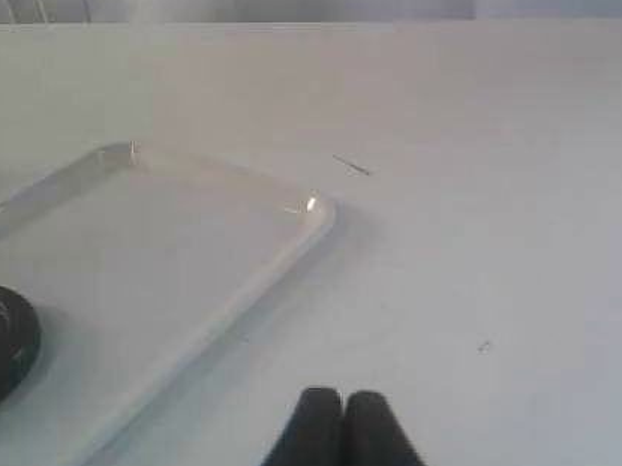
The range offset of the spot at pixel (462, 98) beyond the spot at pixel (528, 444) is 26 centimeters.
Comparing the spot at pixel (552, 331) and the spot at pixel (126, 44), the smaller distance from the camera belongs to the spot at pixel (552, 331).
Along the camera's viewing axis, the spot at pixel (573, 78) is 56 centimeters out.
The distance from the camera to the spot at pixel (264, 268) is 40 centimeters.
